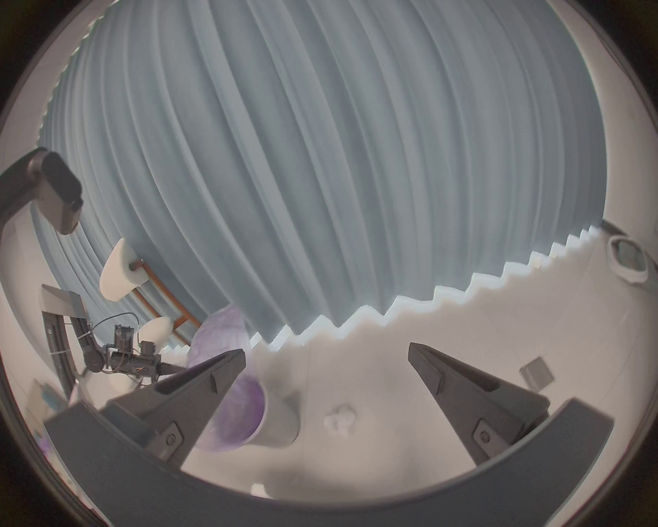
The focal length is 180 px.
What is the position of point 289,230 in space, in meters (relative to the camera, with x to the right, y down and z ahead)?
(-0.123, -0.105, 0.538)

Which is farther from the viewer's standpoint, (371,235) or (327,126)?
(371,235)

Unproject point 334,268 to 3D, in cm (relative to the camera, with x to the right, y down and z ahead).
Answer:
(2.2, 1.5, 66.7)

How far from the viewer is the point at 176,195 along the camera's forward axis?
0.475 m

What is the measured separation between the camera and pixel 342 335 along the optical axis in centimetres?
76.5

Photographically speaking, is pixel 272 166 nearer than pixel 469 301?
Yes

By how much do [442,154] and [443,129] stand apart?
72 millimetres

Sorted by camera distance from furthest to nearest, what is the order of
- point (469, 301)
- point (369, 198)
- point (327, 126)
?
point (469, 301)
point (369, 198)
point (327, 126)

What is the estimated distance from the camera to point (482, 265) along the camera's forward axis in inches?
23.49

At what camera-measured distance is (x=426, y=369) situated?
7.8cm

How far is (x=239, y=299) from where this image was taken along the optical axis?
0.691m

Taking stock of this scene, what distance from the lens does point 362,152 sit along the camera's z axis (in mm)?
446

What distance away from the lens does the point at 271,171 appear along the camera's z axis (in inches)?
17.12

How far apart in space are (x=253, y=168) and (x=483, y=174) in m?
0.730

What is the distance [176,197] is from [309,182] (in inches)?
18.65

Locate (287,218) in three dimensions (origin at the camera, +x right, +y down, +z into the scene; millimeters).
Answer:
(-123, -137, 509)

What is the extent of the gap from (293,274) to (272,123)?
530 millimetres

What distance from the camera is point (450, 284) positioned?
68.3 centimetres

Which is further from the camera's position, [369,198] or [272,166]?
[369,198]

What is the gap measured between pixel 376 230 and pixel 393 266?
0.189 m

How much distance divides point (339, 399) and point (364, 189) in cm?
69.1

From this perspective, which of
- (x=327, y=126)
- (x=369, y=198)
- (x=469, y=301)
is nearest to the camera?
(x=327, y=126)

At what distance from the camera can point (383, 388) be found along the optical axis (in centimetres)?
51.1
